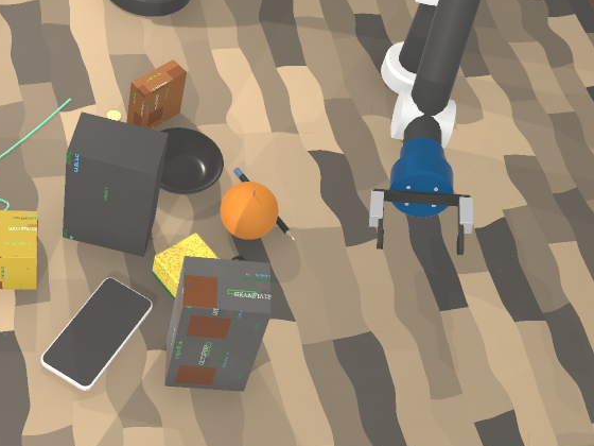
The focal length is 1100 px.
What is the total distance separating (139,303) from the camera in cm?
130.8

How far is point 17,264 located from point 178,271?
187mm

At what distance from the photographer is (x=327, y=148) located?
1.52 meters

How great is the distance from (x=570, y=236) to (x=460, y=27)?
33.5cm

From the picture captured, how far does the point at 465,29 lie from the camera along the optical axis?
1.40 m

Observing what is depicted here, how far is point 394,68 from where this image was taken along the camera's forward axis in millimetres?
1583

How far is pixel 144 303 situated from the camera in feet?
4.30

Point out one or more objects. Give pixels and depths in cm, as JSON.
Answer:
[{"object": "bowl", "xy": [190, 163], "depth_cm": 145.0}, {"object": "box", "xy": [217, 323], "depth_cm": 114.8}]

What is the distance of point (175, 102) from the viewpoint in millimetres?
1471

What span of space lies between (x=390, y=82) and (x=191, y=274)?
1.884ft

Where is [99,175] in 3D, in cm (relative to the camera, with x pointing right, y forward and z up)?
(-22.3, 124.0, 5.3)

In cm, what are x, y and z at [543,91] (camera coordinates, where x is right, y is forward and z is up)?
(37.0, 166.7, 19.7)

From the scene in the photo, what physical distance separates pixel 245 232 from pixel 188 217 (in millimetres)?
88

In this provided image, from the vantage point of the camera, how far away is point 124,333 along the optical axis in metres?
1.28

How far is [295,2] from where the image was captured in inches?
65.84
